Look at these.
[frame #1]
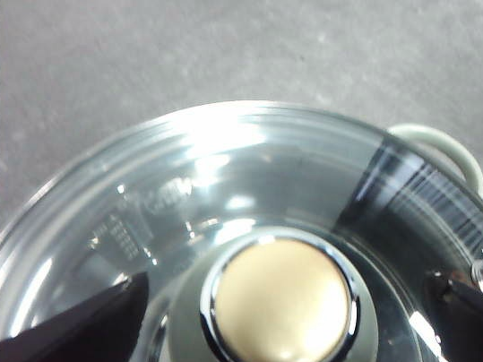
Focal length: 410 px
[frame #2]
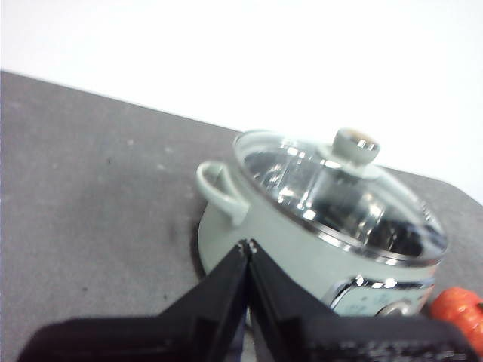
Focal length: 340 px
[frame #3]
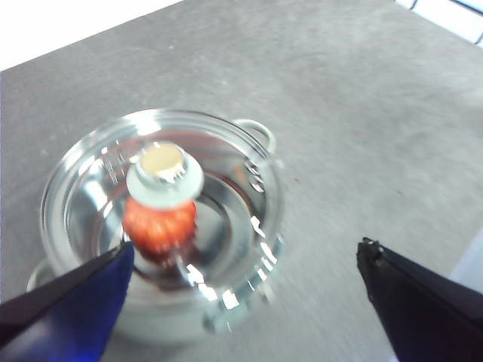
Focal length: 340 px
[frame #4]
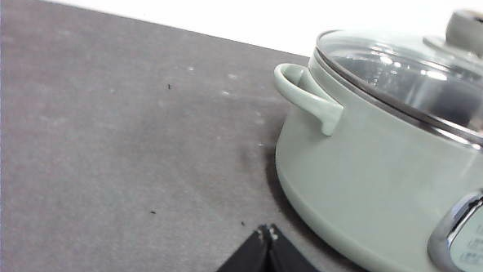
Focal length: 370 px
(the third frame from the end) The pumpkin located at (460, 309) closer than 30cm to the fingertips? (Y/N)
N.
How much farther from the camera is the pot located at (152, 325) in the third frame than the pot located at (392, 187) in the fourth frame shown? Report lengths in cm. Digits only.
9.3
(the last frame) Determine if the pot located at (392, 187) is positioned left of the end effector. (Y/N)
N.
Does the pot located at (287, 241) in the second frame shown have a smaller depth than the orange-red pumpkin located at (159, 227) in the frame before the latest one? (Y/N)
Y.
